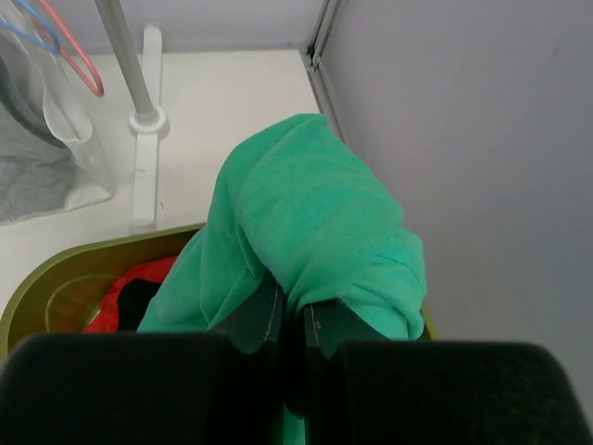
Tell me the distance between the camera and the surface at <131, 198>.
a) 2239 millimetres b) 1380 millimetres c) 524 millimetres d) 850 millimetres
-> c)
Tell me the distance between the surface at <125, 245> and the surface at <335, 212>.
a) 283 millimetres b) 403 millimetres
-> a)
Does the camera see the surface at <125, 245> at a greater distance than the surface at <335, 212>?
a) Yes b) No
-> a)
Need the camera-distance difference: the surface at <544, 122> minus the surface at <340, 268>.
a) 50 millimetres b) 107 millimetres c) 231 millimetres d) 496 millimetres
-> c)
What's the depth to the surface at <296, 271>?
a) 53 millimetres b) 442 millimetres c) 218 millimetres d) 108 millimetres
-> d)
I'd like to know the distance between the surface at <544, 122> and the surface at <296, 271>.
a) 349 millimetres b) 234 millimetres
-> a)
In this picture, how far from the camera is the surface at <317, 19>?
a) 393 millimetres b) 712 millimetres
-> b)
